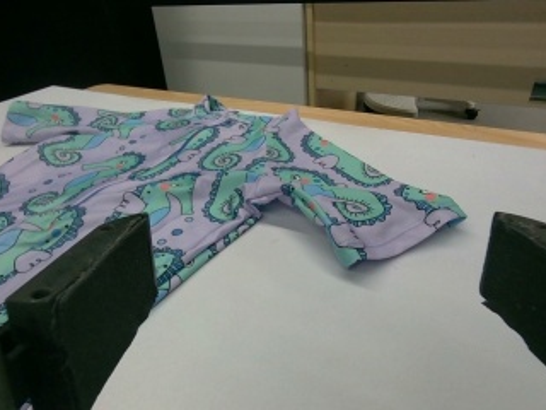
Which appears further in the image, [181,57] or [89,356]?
[181,57]

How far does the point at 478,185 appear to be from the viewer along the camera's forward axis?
30.0 centimetres

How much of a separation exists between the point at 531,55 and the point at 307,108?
40.08 inches

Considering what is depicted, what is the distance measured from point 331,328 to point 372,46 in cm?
137.8

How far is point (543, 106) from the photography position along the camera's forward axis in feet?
3.904

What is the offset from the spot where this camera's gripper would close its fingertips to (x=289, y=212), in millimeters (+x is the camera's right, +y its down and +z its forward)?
(0, 0, 179)

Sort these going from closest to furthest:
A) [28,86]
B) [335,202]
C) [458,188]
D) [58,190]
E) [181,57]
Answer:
1. [335,202]
2. [458,188]
3. [58,190]
4. [28,86]
5. [181,57]

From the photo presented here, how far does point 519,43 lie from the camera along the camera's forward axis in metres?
1.132

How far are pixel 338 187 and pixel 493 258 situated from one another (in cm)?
22.7

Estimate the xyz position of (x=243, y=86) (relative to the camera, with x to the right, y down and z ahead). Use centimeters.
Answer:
(-13.4, -53.9, 169.0)

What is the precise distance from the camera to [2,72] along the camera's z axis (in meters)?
1.026

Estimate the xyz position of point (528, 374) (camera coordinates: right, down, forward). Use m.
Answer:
(0.116, 0.077, 0.164)

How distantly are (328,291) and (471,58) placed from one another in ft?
4.286

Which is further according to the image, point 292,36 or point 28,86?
point 292,36

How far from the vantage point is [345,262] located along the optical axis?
223mm

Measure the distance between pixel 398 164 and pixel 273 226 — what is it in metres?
0.142

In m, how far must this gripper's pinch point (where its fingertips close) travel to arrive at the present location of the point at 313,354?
0.100

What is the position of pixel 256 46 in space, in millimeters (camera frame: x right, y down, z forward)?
(-66, -662, 1554)

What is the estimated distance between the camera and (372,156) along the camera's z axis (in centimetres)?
36.0

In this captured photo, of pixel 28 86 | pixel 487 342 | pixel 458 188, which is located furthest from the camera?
pixel 28 86

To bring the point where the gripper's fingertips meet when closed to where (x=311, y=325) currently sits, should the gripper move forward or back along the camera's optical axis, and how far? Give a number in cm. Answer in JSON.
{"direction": "forward", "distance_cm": 8.7}

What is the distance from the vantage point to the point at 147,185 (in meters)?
0.324

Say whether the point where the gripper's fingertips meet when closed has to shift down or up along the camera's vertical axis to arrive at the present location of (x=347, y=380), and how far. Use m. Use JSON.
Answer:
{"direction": "down", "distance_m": 0.075}

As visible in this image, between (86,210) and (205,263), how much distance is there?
0.127 m

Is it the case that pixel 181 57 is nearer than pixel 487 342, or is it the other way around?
pixel 487 342

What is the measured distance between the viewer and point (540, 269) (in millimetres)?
74

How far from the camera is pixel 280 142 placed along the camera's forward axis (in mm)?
385
